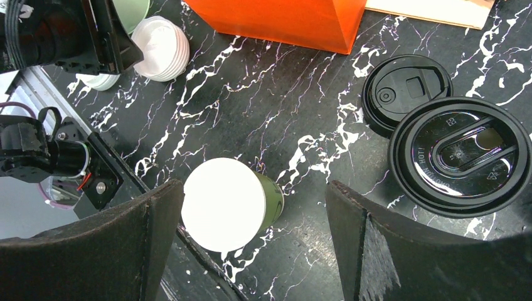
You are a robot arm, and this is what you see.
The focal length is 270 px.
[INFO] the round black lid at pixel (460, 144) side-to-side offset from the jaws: right: 14.3 cm
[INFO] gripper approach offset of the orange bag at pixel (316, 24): 20.6 cm
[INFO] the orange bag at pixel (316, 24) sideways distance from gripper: right: 6.4 cm
